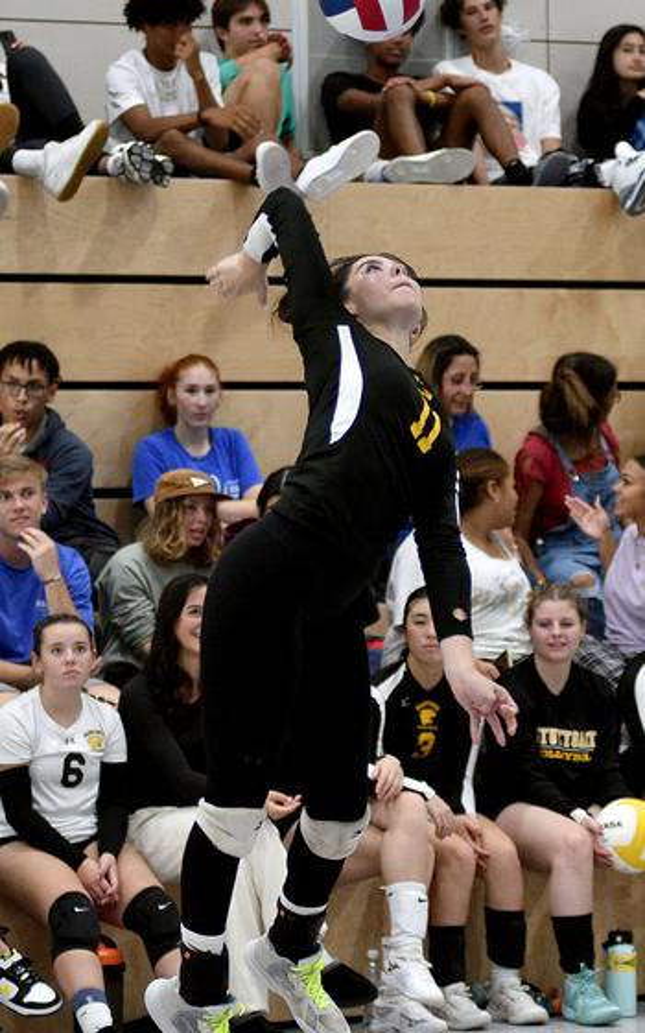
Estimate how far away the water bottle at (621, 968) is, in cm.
1015.8
